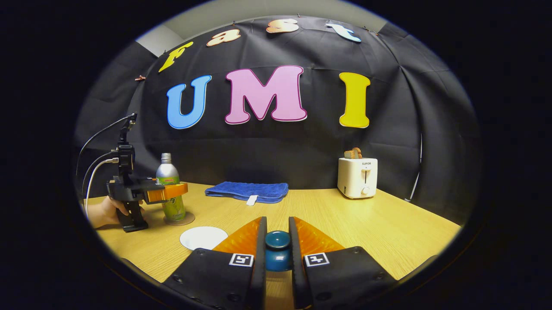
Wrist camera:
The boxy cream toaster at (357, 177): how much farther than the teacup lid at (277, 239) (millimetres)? 341 mm.
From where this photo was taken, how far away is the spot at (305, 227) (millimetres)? 110 mm.
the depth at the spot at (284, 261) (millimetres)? 74 mm.
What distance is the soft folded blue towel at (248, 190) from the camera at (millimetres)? 600 mm.
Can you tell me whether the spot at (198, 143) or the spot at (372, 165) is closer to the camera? The spot at (372, 165).
